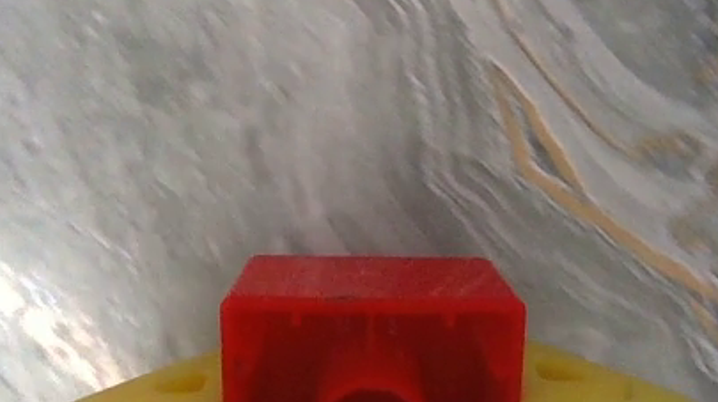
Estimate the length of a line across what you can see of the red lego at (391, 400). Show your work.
Real span ≈ 3.0 cm
Opposite edges: (224, 400), (518, 400)
Span in pixels = 518 - 224 = 294 px
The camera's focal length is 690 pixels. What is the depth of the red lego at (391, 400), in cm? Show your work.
Depth = focal length * real span / span in pixels = 690 * 3.0 / 294 = 7.0 cm
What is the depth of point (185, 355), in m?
0.098
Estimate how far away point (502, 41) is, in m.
0.097
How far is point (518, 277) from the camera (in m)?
0.097
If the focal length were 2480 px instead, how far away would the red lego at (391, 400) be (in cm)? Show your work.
Depth = focal length * real span / span in pixels = 2480 * 3.0 / 294 = 25.3 cm
